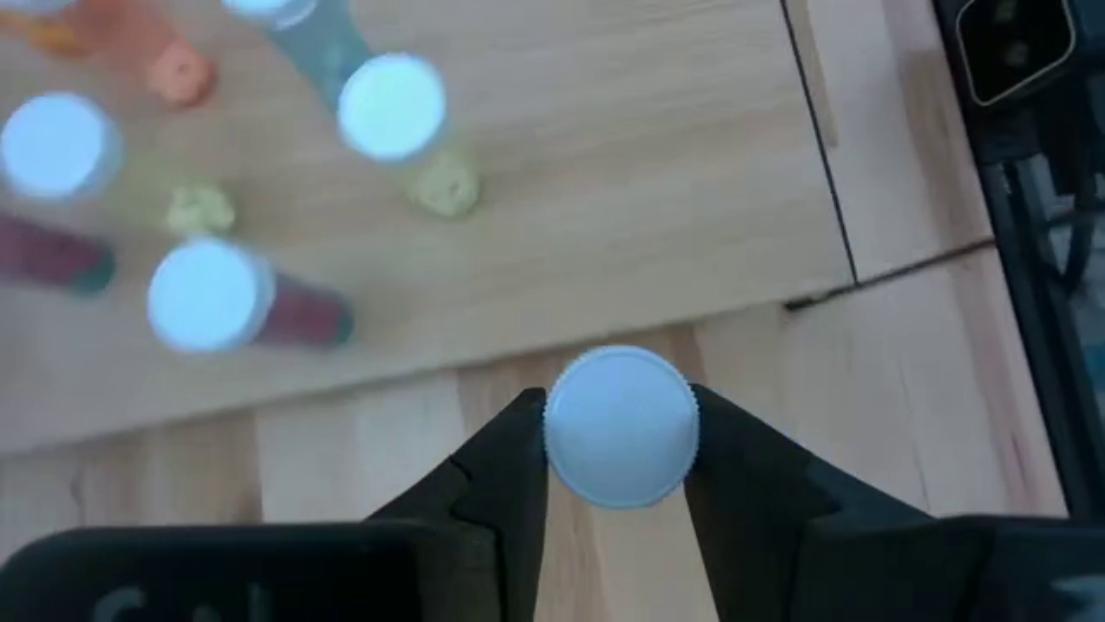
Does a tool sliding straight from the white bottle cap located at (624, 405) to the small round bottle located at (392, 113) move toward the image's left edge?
Yes
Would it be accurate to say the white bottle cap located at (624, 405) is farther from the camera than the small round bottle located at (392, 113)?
No
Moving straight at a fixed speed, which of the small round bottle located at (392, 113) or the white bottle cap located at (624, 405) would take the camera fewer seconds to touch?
The white bottle cap
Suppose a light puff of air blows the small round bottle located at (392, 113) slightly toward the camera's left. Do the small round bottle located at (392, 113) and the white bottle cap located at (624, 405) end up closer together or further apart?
Further apart
